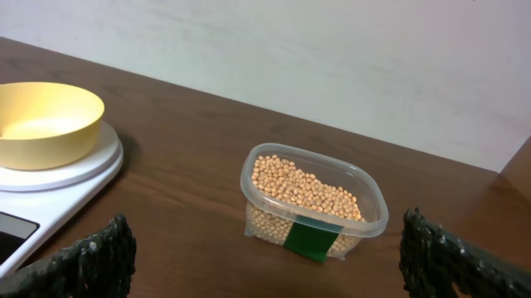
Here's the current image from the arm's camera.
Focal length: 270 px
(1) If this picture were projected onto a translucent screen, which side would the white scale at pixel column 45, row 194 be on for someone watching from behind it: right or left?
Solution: right
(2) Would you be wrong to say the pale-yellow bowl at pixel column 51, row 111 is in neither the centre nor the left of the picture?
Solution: yes
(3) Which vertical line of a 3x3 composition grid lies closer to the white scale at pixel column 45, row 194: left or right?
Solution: left
